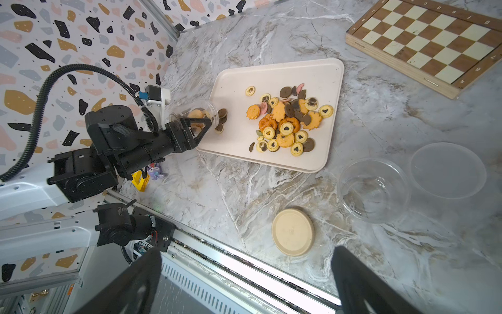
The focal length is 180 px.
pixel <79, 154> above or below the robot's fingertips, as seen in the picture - Above
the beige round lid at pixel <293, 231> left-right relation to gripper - Right
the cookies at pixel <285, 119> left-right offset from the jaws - 8.8 centimeters right
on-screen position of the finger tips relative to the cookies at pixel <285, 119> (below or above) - Below
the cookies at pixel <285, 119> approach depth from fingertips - 35.0 centimeters
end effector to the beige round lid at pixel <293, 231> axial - 18.2 centimeters
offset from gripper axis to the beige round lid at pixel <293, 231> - 8.7 centimeters right, 18.8 centimeters down
